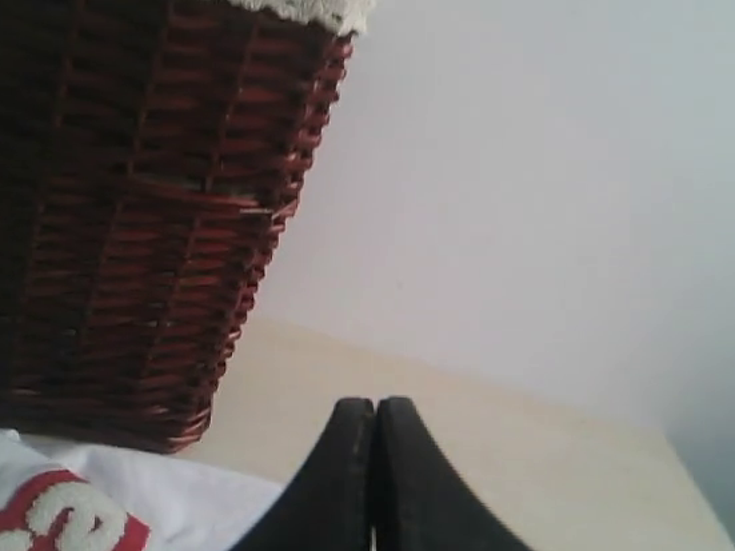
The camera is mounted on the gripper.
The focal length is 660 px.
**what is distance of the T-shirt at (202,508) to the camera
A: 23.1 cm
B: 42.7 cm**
B

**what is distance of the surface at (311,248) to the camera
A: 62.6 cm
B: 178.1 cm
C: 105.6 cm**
A

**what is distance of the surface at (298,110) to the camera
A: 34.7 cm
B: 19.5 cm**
A

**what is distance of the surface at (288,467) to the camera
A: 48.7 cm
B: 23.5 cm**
A

